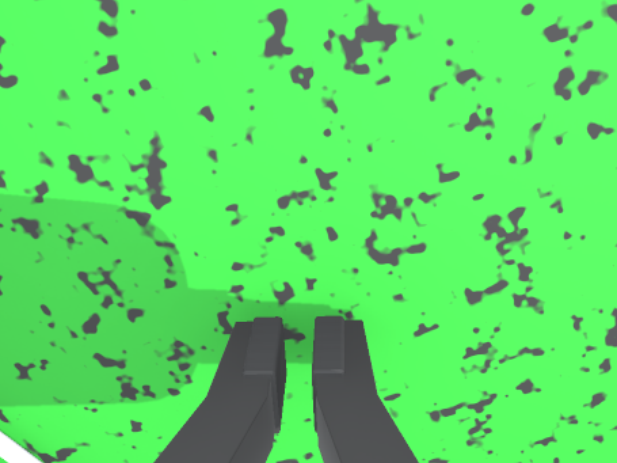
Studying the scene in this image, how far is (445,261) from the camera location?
0.418 ft

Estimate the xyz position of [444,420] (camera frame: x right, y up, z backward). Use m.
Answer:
(0.035, -0.048, -0.150)

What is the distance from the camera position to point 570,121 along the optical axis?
0.112 metres

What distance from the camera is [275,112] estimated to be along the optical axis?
0.113 metres

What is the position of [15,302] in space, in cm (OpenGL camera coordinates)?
(-6.4, -1.6, -13.5)

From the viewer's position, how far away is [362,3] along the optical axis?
0.104 metres

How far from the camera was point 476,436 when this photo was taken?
15.2 cm

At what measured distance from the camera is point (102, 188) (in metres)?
0.122

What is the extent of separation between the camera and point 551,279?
129 millimetres

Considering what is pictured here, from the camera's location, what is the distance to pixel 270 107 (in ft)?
0.371

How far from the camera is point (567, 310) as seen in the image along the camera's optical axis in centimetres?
13.3

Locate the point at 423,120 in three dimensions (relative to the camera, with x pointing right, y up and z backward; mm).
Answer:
(22, 21, -113)
